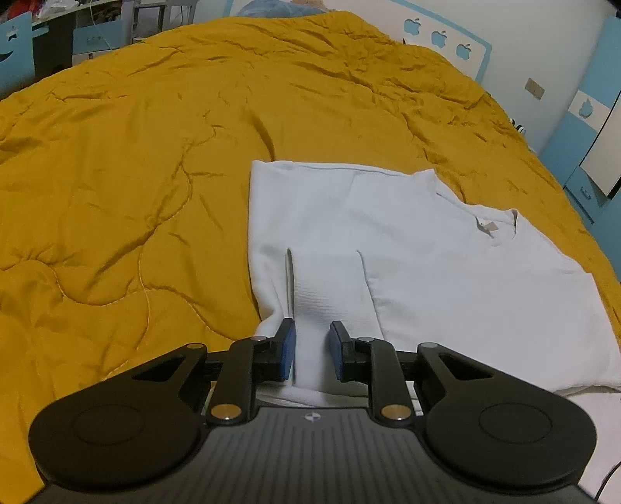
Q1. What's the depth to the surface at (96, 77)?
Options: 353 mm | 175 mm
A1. 353 mm

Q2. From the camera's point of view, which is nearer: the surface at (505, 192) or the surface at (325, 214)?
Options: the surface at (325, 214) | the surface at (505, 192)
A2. the surface at (325, 214)

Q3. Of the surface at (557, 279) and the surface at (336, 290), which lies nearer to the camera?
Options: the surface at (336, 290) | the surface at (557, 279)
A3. the surface at (336, 290)

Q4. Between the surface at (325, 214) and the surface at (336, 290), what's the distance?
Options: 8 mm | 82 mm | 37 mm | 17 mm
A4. 82 mm

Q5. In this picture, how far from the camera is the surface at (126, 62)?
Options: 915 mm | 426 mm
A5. 426 mm

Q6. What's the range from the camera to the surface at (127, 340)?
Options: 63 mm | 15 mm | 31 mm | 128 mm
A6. 128 mm

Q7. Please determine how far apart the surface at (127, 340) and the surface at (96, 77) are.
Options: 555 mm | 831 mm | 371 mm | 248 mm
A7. 555 mm

